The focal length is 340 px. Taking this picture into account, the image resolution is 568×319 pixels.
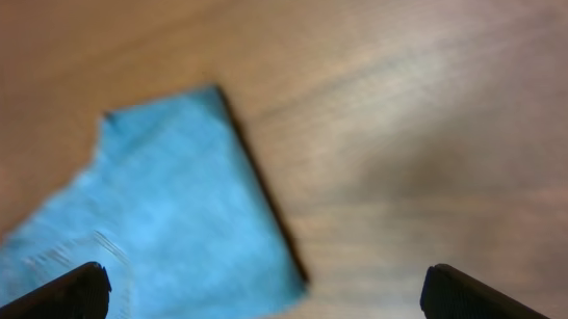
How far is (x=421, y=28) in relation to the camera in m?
0.26

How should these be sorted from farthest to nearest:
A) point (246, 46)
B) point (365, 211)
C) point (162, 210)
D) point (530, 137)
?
point (162, 210)
point (246, 46)
point (365, 211)
point (530, 137)

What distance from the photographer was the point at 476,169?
0.26m

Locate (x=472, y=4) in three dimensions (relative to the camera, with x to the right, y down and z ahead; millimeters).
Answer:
(137, -113, 251)

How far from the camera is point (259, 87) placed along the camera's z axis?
31.4 cm

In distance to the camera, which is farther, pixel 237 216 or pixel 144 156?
pixel 144 156

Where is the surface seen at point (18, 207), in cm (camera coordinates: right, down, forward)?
(-37.8, 6.8, 45.7)

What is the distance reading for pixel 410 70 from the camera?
0.27 m

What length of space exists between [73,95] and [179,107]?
181 mm

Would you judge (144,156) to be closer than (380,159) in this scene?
No

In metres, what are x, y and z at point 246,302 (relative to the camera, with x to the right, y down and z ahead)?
(-0.036, 0.137, 0.320)

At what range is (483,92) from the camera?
255mm

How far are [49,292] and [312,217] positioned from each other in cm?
25.3

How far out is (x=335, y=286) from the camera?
30.8 centimetres

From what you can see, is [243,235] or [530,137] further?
[243,235]

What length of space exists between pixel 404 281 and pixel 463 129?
5.20 inches

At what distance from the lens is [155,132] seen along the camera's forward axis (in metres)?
0.33

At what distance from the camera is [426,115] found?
26.9cm

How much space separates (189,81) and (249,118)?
0.253 feet

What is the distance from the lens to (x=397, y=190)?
0.28 meters

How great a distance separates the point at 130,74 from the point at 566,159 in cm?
39.7

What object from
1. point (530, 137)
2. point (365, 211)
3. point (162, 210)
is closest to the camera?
point (530, 137)

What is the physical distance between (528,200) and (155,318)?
0.38 meters
